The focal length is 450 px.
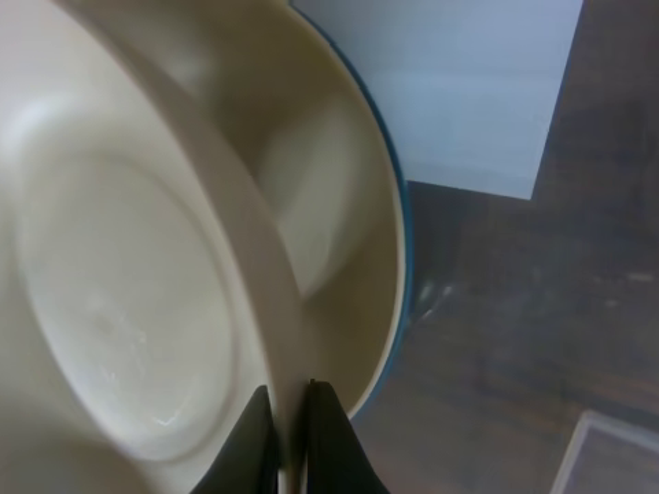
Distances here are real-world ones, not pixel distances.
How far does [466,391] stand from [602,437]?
0.163 feet

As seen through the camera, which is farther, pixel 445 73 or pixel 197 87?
pixel 197 87

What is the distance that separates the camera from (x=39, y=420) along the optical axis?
171mm

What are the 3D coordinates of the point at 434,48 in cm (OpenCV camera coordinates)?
(4.0, -7.6, 17.5)

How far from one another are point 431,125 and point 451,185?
25 mm

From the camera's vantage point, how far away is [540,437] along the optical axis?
0.628ft

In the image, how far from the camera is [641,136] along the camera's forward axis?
15.7 cm

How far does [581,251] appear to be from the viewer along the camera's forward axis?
17.1cm

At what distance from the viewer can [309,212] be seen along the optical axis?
7.73 inches

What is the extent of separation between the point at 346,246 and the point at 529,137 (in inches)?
3.14

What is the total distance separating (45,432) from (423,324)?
166 mm

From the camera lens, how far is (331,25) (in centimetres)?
19.0

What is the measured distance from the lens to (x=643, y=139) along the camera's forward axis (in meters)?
0.157

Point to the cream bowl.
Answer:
(109,276)

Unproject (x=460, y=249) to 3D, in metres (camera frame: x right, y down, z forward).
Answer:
(0.053, 0.001, 0.188)

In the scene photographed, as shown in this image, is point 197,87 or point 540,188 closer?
point 540,188

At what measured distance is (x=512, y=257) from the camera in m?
0.181
